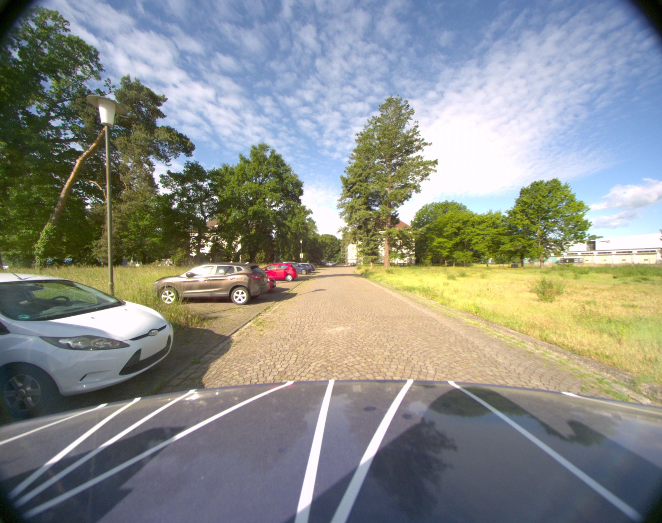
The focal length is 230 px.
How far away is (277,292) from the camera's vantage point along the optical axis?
1319 cm

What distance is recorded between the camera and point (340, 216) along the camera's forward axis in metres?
45.5

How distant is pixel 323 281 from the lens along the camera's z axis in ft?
62.8

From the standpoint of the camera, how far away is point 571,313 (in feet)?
22.2

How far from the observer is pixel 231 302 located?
8.64 meters

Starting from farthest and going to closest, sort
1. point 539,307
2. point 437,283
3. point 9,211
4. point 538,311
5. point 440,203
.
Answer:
point 440,203 > point 9,211 > point 437,283 > point 539,307 > point 538,311

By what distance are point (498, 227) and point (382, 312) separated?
42.5 m

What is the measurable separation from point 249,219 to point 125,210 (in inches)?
948

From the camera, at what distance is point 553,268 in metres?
24.8

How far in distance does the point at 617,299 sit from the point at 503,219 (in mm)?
29926

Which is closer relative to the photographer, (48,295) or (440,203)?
(48,295)

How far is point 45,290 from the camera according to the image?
3468 millimetres

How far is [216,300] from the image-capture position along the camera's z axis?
8632 millimetres

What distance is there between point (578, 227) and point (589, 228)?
479 centimetres

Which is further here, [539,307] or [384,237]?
[384,237]

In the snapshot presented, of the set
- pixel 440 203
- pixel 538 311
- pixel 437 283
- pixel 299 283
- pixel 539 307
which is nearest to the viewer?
pixel 538 311

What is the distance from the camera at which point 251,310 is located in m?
8.49

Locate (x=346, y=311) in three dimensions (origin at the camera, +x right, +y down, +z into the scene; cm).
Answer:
(47, 152, 754)

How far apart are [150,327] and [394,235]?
33.2 meters

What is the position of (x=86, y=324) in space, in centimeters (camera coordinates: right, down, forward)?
(-323, 79, 306)

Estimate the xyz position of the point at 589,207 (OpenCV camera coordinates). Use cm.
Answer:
(2966, -655, 2678)

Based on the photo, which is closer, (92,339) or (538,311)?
(92,339)

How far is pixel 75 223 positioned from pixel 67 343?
31.1 metres
